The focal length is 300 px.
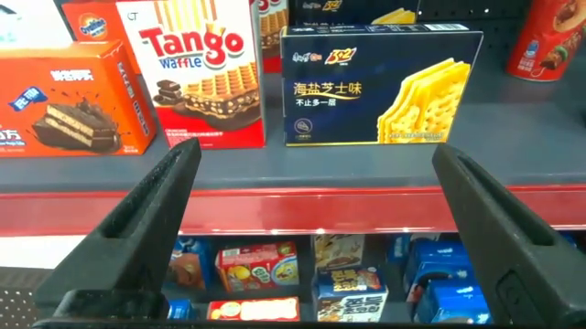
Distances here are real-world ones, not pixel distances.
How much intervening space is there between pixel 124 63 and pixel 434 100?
275 mm

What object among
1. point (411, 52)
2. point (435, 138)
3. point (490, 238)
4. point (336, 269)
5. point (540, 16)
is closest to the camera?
point (490, 238)

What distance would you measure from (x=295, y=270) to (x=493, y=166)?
41.0 centimetres

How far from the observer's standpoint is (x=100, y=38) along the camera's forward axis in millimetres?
420

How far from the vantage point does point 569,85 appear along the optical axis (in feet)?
1.311

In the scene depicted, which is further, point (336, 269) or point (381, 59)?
point (336, 269)

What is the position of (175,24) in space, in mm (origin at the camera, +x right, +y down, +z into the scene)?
(-88, -107, 225)

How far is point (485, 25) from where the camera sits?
460 millimetres

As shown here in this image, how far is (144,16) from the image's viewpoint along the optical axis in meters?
0.222

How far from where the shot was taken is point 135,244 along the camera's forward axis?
0.076 meters

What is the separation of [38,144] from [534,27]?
585mm

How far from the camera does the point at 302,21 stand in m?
0.416

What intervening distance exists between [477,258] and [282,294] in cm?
54.8

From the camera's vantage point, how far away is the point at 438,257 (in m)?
0.530

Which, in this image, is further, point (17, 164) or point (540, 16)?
point (540, 16)

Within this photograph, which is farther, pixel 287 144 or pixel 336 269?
pixel 336 269

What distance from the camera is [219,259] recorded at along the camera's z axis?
0.576 m

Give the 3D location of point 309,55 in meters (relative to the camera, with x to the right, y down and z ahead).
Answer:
(0.013, -0.090, 0.244)

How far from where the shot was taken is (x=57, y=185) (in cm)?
28.3

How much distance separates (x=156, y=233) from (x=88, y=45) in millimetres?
247

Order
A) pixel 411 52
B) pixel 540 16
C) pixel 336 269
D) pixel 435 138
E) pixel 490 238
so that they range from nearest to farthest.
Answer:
pixel 490 238
pixel 411 52
pixel 435 138
pixel 540 16
pixel 336 269

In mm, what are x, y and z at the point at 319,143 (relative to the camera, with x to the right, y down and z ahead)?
(25, -24, 299)

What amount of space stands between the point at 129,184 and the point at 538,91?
0.493 metres
